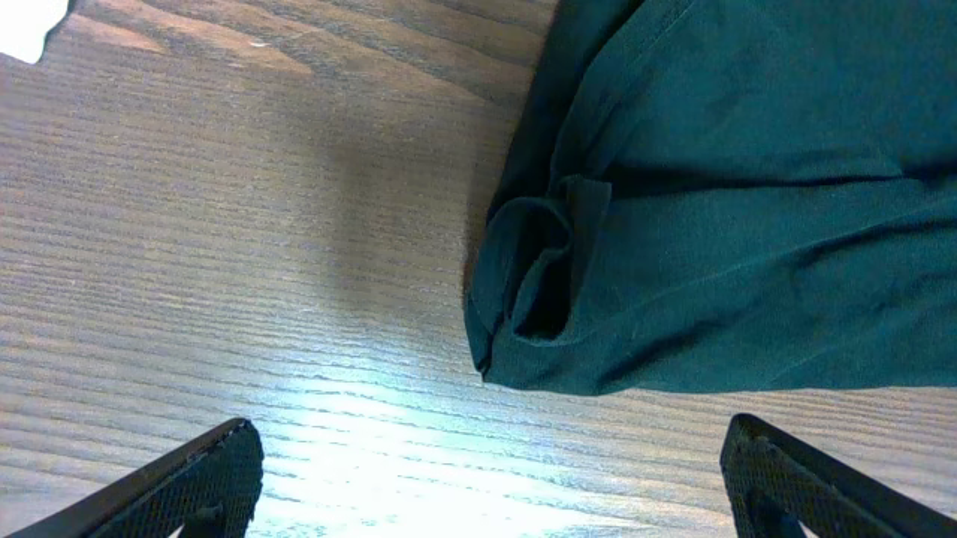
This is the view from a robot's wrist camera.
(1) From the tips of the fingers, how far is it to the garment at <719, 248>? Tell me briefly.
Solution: From the fingertips, the distance to the garment at <719, 248> comes to 16.3 cm.
